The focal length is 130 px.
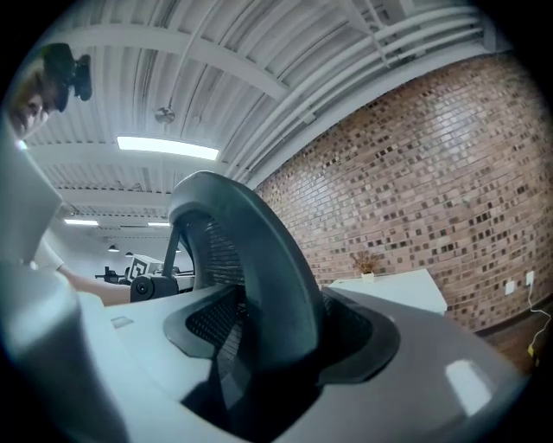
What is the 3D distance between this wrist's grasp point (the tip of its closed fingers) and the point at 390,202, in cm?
122.7

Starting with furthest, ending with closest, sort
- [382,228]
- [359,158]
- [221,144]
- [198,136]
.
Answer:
[221,144], [198,136], [359,158], [382,228]

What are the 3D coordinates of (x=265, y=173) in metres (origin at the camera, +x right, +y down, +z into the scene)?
(-0.190, -0.812, 2.128)

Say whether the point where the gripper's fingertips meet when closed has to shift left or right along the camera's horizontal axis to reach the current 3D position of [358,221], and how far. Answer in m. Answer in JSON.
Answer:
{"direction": "right", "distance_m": 0.745}

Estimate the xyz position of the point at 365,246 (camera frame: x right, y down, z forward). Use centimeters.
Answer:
(78.5, 21.8, 101.2)

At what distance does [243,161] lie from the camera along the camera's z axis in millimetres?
2229

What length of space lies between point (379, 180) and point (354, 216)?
39.4cm

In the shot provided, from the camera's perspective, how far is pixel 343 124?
115.5 cm

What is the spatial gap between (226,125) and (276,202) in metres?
1.378

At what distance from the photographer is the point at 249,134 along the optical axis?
6.035 ft

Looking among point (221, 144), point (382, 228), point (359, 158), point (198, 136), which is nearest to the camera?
point (382, 228)

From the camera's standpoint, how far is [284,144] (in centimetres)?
180.9

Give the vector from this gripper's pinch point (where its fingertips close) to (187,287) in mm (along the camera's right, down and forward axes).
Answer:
(-168, 78, 105)

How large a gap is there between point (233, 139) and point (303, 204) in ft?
5.108

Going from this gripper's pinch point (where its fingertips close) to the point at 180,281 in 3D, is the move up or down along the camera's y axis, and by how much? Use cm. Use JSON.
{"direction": "down", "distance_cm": 6.6}

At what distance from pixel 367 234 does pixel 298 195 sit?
0.917 metres

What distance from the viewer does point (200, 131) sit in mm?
1558

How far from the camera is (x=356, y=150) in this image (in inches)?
42.43

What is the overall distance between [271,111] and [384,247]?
2089 mm

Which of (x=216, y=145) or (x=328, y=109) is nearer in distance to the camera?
(x=328, y=109)

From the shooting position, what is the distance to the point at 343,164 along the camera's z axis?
118.4 cm

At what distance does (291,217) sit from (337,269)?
83.0 centimetres

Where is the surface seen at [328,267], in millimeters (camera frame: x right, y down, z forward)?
(541, 484, 1268)

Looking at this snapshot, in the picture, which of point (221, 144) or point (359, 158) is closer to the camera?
point (359, 158)

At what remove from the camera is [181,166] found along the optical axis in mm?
1881

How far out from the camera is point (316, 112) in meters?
1.389

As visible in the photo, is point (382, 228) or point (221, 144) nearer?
point (382, 228)
